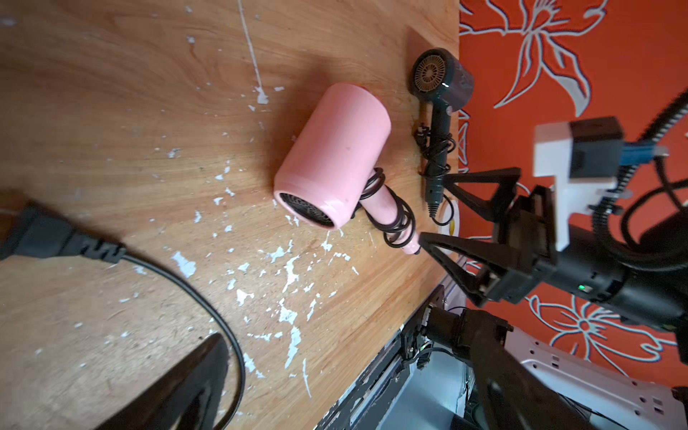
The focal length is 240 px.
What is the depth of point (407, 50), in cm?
35.7
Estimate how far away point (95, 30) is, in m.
0.124
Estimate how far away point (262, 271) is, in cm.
21.5
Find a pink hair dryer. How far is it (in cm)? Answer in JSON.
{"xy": [328, 180], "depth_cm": 19.3}
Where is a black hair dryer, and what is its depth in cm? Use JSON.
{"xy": [440, 79], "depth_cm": 35.5}
